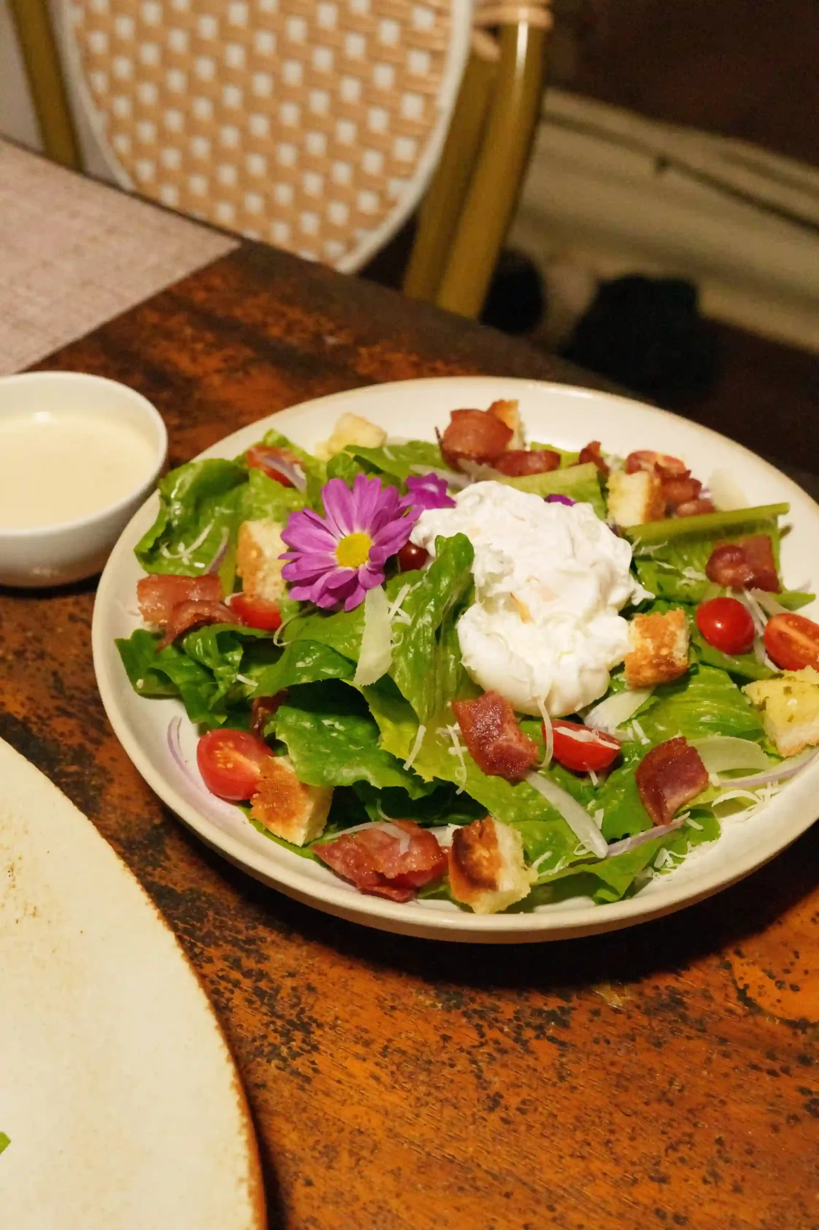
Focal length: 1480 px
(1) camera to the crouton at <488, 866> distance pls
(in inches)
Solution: 17.5 in
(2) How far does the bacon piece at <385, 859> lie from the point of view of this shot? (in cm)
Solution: 45.8 cm
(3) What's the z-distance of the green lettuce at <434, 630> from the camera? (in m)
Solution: 0.496 m
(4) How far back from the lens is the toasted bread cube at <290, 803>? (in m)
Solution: 0.472 m
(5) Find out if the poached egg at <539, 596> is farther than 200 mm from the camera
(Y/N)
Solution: Y
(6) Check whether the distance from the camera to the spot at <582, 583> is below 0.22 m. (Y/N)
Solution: N
